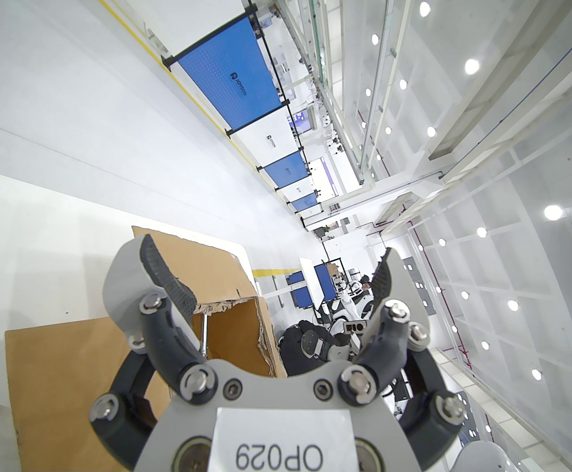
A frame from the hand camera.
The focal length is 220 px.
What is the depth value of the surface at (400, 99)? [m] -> 5.196
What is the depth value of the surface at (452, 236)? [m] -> 5.857
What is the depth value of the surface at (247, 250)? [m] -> 2.703
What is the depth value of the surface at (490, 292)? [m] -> 5.039
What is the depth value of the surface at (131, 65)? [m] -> 1.706
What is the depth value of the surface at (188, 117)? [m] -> 2.416
